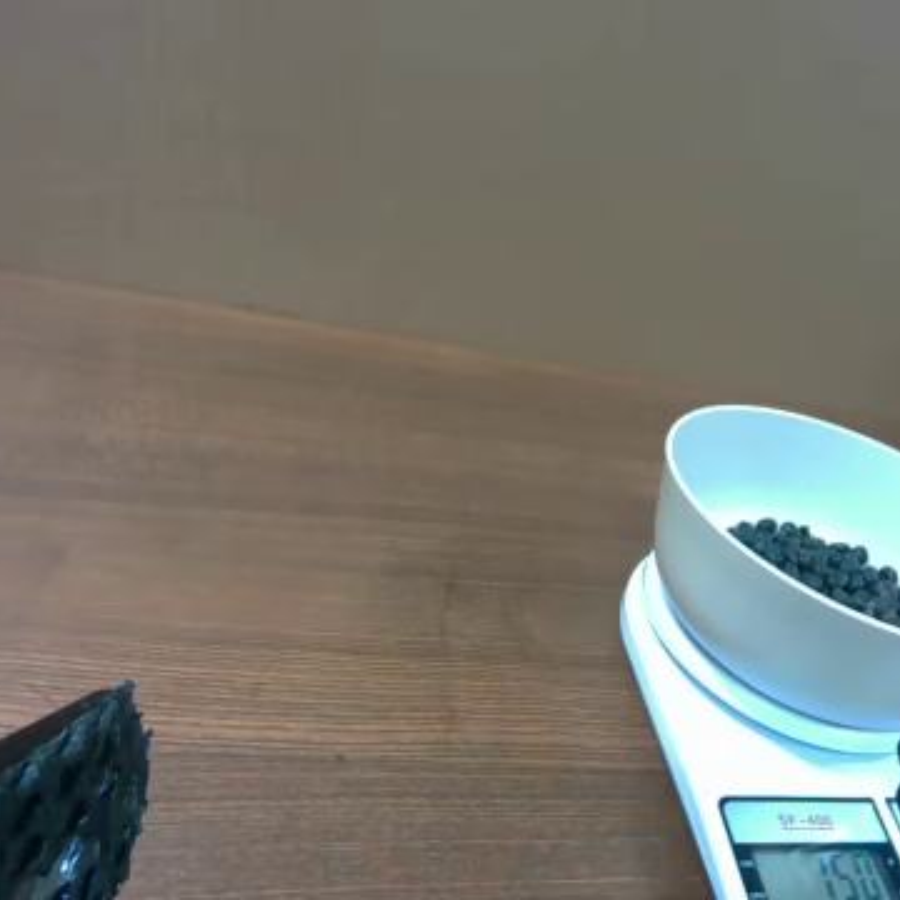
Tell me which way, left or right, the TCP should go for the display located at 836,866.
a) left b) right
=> b
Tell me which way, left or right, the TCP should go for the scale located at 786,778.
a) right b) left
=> a
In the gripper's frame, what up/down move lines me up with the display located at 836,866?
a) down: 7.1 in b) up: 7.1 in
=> a
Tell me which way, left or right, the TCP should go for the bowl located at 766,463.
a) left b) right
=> b
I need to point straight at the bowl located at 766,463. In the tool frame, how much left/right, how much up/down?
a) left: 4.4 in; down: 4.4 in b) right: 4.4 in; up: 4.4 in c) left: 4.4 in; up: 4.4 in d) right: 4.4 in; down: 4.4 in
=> d
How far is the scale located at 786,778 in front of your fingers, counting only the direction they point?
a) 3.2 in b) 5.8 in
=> b
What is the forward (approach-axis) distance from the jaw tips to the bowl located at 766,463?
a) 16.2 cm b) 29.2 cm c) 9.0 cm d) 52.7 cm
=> b
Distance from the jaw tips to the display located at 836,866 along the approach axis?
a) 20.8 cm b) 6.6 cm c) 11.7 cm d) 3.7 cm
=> c
